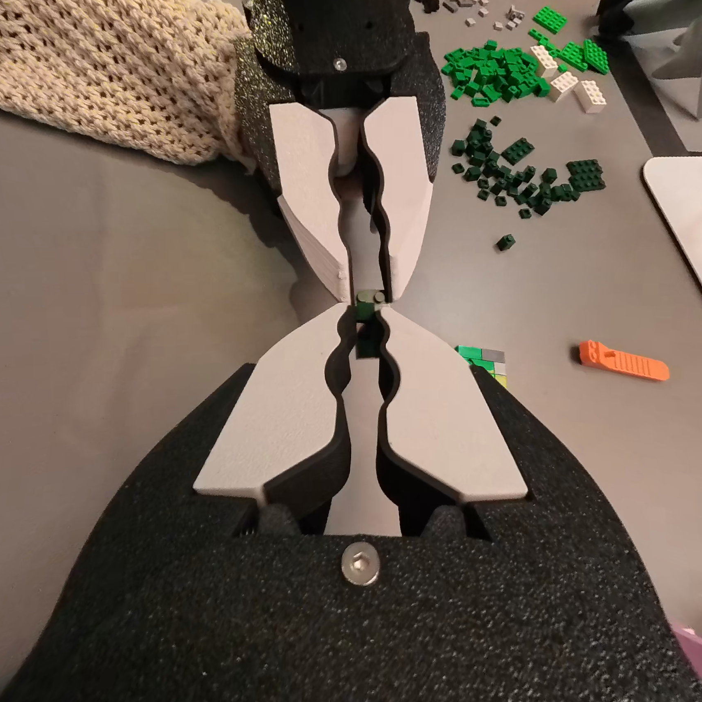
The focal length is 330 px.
Depth to pixel x=397, y=383, please. Round it.
3 inches
Given pixel x=633, y=408 and pixel x=221, y=99, return the one farther from the camera.
Pixel x=633, y=408
farther from camera: pixel x=272, y=102 or pixel x=415, y=428?
Pixel x=272, y=102
How much distance lies between pixel x=102, y=353 and pixel x=221, y=99, point to point? Round it.
6 inches
What is the depth value of pixel x=375, y=412? Round it.
8 inches
